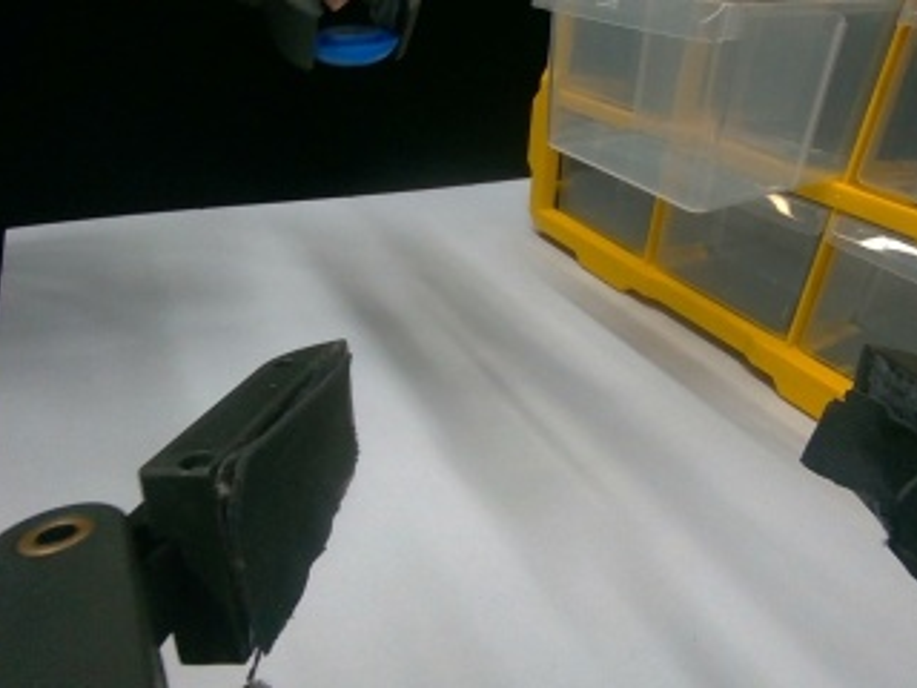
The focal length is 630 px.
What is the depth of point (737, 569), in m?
0.25
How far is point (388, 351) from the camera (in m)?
0.36
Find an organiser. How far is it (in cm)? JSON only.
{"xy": [712, 90], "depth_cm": 24.2}
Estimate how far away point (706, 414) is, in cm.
33.8
